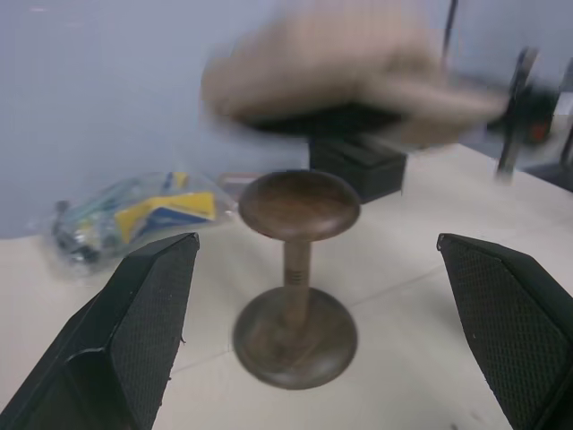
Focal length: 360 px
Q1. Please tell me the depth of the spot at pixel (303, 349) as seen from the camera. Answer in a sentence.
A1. The depth is 426 millimetres.

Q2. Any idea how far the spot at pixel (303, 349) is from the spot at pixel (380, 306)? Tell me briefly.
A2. Close to 132 millimetres.

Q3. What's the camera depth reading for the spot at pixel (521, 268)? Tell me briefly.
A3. Estimated at 73 millimetres.

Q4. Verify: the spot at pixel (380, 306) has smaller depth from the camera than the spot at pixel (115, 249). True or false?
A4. True

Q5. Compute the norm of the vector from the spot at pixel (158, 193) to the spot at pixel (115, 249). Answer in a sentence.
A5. I get 126 millimetres.

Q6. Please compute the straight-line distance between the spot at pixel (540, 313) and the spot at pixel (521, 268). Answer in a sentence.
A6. It comes to 12 millimetres.

